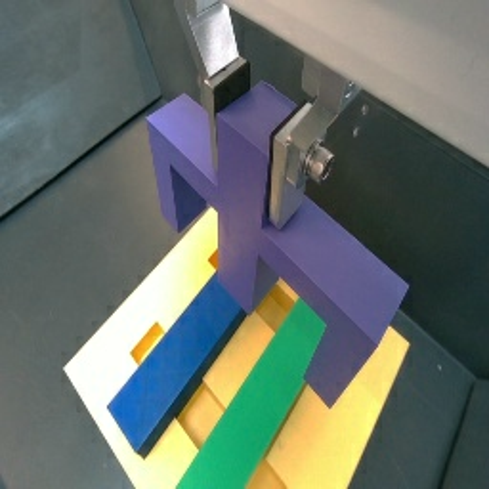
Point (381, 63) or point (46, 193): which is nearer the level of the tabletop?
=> point (46, 193)
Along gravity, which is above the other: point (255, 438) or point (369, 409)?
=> point (255, 438)
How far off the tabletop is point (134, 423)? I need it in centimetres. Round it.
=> about 8 centimetres
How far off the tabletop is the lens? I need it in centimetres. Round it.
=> about 33 centimetres
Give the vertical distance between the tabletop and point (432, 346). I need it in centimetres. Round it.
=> about 0 centimetres
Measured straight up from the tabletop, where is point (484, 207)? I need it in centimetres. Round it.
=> about 12 centimetres
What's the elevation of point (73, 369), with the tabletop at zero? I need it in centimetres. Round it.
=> about 5 centimetres
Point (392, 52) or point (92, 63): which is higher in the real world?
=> point (392, 52)
